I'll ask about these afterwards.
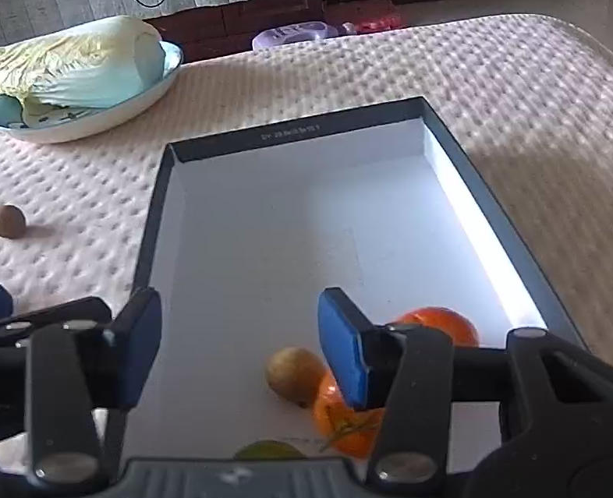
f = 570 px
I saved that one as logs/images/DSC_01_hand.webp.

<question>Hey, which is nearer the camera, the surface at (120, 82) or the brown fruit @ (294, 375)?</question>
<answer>In this photo, of the surface at (120, 82) and the brown fruit @ (294, 375), the one closer to the camera is the brown fruit @ (294, 375).</answer>
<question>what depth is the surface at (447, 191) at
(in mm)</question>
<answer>In this image, the depth of the surface at (447, 191) is roughly 339 mm.</answer>
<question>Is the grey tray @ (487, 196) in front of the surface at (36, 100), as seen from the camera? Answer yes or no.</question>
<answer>yes</answer>
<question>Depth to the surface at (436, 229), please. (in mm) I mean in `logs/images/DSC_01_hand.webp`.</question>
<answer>The distance from the camera to the surface at (436, 229) comes out to 319 mm.</answer>
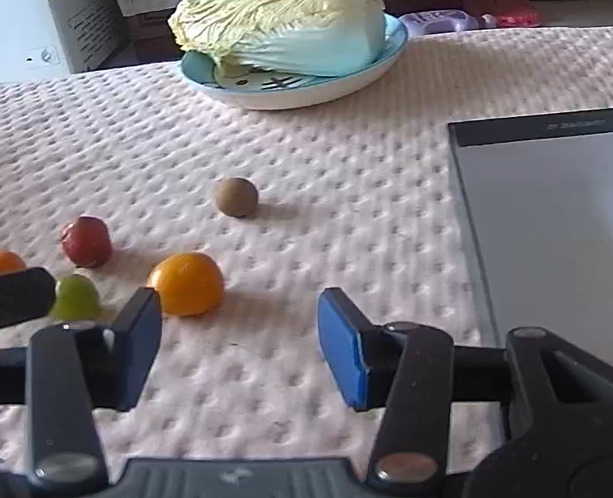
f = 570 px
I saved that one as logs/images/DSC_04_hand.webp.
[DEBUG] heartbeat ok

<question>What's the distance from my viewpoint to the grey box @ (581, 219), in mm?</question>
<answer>Along the camera's viewing axis, the grey box @ (581, 219) is 293 mm out.</answer>
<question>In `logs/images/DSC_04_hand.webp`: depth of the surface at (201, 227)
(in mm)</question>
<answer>The camera is separated from the surface at (201, 227) by 347 mm.</answer>
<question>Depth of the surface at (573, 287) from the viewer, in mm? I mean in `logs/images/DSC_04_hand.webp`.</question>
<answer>Relative to the camera, the surface at (573, 287) sits at a depth of 259 mm.</answer>
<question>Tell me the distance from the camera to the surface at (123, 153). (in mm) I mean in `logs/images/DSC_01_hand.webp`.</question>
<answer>The distance between the lens and the surface at (123, 153) is 452 mm.</answer>
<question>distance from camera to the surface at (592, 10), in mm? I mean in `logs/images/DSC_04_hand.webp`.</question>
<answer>Relative to the camera, the surface at (592, 10) sits at a depth of 1846 mm.</answer>
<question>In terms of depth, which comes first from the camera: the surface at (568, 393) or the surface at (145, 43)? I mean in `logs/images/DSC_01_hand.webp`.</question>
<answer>Between the surface at (145, 43) and the surface at (568, 393), the nearer to the camera turns out to be the surface at (568, 393).</answer>
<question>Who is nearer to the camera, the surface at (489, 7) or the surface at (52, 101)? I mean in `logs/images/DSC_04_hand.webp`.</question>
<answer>From the camera's viewpoint, the closer of the surface at (489, 7) and the surface at (52, 101) is the surface at (52, 101).</answer>
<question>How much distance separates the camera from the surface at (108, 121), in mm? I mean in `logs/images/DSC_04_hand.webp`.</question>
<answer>Measured from the camera, the surface at (108, 121) is 490 mm away.</answer>
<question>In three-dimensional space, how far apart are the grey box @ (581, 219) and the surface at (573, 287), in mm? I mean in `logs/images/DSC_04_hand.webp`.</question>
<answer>The distance of the grey box @ (581, 219) from the surface at (573, 287) is about 53 mm.</answer>
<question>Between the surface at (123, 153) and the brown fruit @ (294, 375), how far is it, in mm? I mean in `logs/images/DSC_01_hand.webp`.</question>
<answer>Measured in 3D, the distance from the brown fruit @ (294, 375) to the surface at (123, 153) is 294 mm.</answer>
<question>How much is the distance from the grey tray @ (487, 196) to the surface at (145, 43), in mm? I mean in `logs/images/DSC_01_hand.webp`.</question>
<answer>Between the grey tray @ (487, 196) and the surface at (145, 43), the distance is 355 mm.</answer>
